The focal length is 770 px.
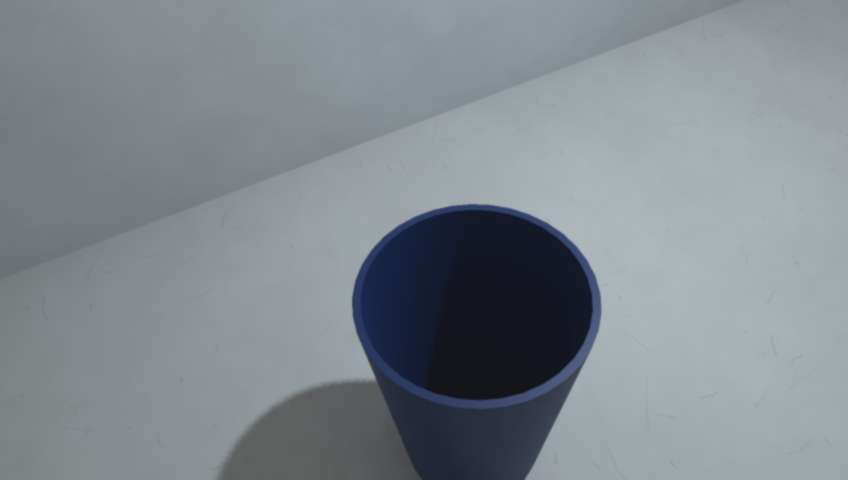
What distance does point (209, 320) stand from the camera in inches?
16.14

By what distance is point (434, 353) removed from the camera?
355 millimetres

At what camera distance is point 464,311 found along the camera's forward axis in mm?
341

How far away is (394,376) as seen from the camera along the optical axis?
0.255 meters

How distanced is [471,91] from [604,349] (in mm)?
201

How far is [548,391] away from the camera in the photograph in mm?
249

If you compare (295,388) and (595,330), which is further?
(295,388)

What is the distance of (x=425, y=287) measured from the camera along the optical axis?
1.060ft

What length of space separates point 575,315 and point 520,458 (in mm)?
62

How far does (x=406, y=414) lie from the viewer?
0.275 m

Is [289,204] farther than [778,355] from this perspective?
Yes

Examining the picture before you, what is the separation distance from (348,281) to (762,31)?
35.5 cm

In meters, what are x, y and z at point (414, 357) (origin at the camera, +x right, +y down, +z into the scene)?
(-0.004, 0.052, 0.345)

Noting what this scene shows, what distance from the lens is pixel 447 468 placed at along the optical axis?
1.006 ft

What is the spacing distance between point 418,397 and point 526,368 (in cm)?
10.9

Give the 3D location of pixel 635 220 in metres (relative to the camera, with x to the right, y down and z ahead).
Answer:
(0.121, -0.011, 0.443)

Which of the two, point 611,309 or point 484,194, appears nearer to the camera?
point 611,309
